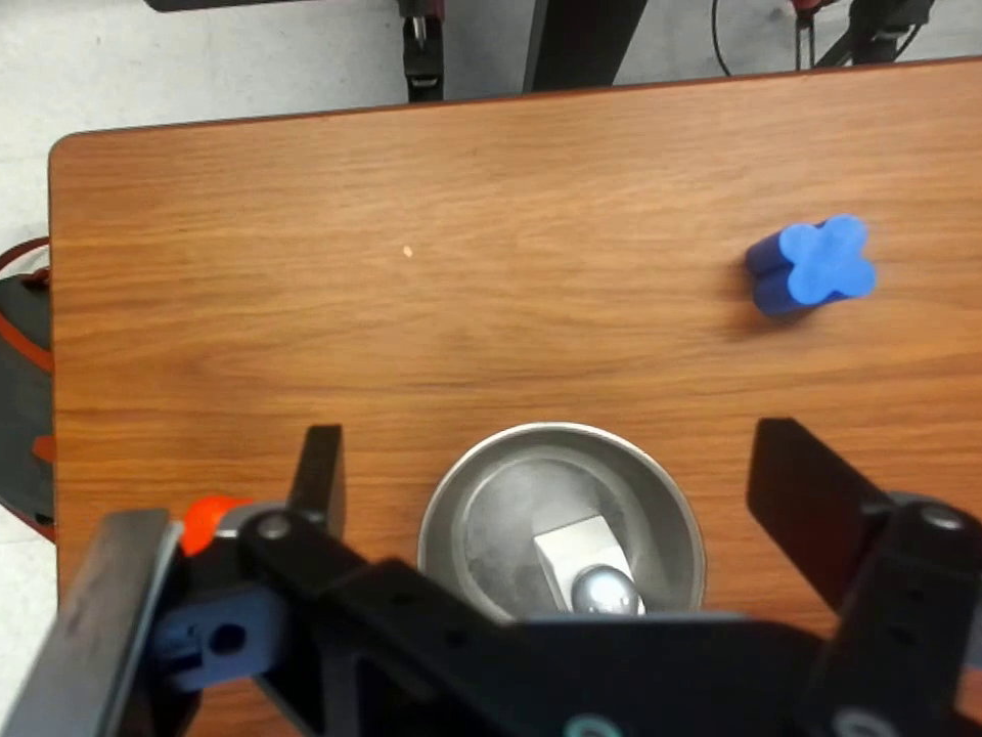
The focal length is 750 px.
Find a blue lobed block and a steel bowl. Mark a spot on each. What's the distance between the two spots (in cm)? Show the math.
Blue lobed block: pixel (809, 267), depth ≈ 32.4 cm
Steel bowl: pixel (550, 474), depth ≈ 36.8 cm
Offset in the image plane ≈ 14.1 cm
Depth offset = 36.8 - 32.4 = 4.4 cm
Total distance = √(offset in the image plane² + depth offset²) = √(14.1² + 4.4²) = 14.8 cm
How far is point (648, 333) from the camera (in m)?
0.371
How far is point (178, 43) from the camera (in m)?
1.176
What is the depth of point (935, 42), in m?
1.104
